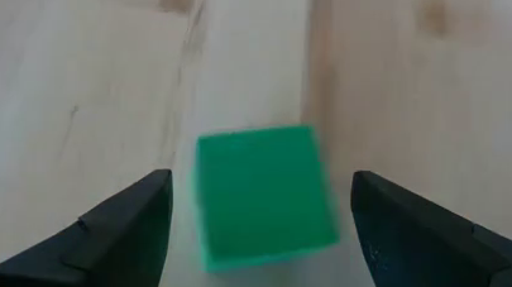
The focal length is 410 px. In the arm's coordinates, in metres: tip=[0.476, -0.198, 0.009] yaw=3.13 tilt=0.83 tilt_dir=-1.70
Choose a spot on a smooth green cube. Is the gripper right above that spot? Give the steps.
Smooth green cube: pixel (264, 196)
Spot straight below the gripper: (269, 191)
Error right in the image ≈ -0.003 m
Error up in the image ≈ -0.005 m
Image right, in the arm's axes = (cos(yaw), sin(yaw)) = (cos(3.13), sin(3.13)) = (-1.000, 0.012)
Image up, in the arm's axes = (-sin(yaw), cos(yaw)) = (-0.012, -1.000)
Move = error right × image right + error up × image up = -0.003 × (-1.000, 0.012) + (-0.005) × (-0.012, -1.000) = (0.003, 0.005) m
Goal = tip + move = (0.476, -0.198) + (0.003, 0.005) = (0.479, -0.193) m
Length of the move = √(0.003² + 0.005²) = 0.006 m
Lined up (within 0.02 m)? 0.006 < 0.02, so yes
